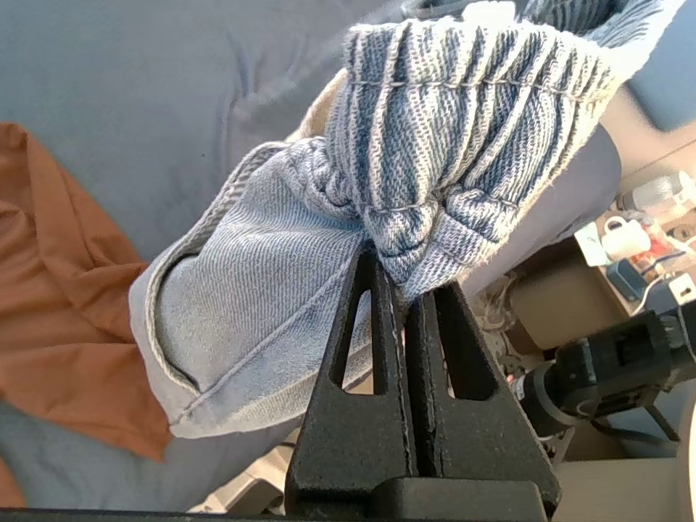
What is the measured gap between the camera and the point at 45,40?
0.693 metres

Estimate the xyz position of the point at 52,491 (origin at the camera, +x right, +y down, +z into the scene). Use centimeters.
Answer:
(-29.3, 22.9, 46.6)

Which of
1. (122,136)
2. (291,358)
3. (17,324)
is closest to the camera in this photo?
(291,358)

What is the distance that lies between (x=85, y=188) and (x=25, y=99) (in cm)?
16.2

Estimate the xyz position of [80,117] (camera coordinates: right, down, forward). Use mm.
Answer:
(-370, -198, 658)

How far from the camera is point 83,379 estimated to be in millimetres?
496

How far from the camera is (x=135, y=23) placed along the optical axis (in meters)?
0.796

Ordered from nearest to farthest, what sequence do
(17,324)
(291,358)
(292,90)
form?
(291,358) < (17,324) < (292,90)

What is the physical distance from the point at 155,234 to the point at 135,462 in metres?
0.267

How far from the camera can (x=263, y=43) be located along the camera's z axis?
0.929 metres

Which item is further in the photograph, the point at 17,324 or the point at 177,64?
the point at 177,64

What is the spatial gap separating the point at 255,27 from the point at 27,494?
853 mm

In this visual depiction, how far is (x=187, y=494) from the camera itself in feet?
1.744

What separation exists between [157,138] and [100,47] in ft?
0.649

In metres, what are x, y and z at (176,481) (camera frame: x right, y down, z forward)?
(-0.190, 0.246, 0.522)

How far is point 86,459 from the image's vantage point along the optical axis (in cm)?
48.7

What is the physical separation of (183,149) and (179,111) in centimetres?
9.4

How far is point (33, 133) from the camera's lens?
612 millimetres

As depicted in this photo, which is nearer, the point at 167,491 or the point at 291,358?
the point at 291,358

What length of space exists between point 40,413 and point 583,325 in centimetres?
134.8

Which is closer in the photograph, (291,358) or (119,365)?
(291,358)

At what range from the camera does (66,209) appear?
0.559 metres

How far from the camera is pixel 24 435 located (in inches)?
18.42
